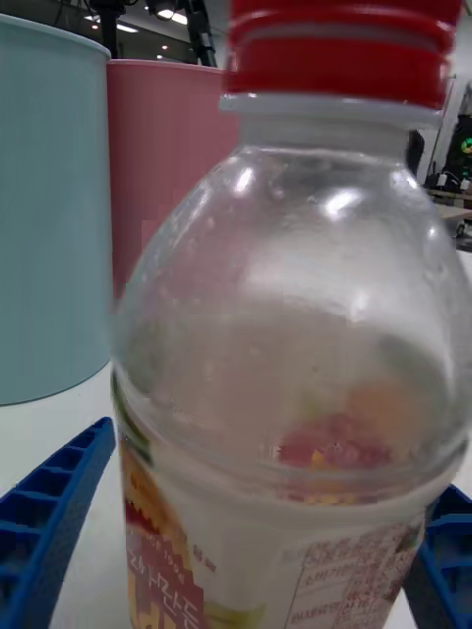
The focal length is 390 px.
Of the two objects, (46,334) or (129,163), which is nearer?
(46,334)

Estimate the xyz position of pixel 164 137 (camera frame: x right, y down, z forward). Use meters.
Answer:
(-0.052, -0.136, 0.290)

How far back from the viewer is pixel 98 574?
6.65 inches

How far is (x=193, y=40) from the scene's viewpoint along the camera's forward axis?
742mm

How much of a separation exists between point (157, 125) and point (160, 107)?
0.040 feet

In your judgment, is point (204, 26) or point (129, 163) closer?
point (129, 163)

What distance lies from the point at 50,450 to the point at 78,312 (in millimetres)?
92

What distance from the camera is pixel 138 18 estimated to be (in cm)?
661.8

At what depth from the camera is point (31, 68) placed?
0.633ft

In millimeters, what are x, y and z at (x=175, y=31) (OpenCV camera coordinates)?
(-1047, -5084, 6822)

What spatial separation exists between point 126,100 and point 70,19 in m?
8.06

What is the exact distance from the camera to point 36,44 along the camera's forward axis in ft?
0.62

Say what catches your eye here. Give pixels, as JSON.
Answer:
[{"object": "bottle", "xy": [285, 344]}]

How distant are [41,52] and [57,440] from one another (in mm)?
217

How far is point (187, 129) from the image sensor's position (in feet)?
0.94

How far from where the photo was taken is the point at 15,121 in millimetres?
197

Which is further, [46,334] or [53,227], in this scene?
[46,334]

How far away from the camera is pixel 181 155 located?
0.30 meters
